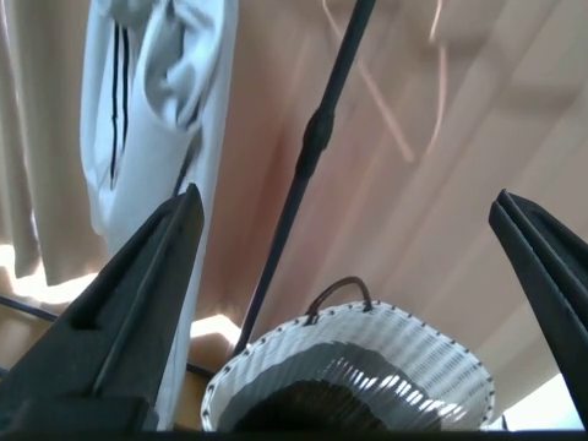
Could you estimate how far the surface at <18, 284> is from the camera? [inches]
43.6 in
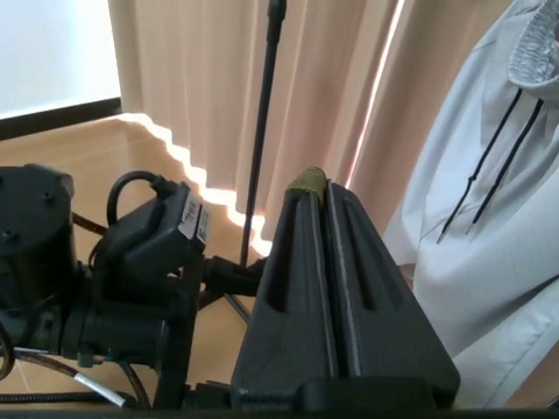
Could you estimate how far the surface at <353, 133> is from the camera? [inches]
34.1 in
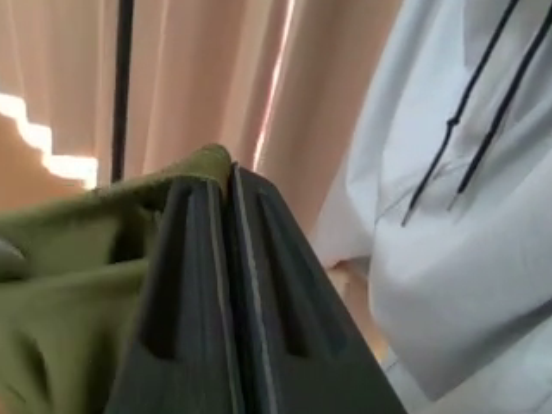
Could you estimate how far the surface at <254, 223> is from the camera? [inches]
4.5 in
